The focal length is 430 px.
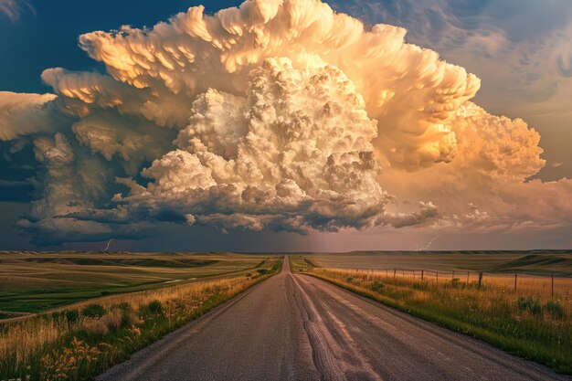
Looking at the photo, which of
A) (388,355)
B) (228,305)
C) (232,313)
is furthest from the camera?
(228,305)

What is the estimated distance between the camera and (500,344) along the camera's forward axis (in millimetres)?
12805

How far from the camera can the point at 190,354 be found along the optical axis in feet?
35.5

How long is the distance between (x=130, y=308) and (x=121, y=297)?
64.7ft

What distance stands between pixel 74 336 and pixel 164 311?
21.6 ft

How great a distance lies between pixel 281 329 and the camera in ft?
49.6

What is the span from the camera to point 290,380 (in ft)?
27.8

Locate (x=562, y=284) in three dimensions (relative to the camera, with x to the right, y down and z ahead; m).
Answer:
(26.45, 9.01, 40.75)

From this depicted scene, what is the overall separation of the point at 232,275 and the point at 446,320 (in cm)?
6315

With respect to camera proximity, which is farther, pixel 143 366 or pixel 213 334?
pixel 213 334

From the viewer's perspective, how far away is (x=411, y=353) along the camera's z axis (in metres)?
11.3

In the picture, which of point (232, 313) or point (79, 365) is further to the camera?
point (232, 313)

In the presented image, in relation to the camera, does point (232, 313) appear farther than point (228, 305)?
No

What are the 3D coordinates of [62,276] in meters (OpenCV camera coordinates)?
(-41.47, 15.94, 79.06)

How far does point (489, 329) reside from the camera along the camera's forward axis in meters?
15.7

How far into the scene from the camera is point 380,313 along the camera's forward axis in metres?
19.7

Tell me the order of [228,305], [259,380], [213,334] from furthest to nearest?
1. [228,305]
2. [213,334]
3. [259,380]

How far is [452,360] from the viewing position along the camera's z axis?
10641 mm

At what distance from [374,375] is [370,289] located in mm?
26655

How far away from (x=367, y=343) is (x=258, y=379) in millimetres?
4768

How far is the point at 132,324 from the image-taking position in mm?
15055

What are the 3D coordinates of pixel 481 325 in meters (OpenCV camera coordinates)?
(7.58, 5.23, 16.47)

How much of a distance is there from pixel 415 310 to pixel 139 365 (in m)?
14.4
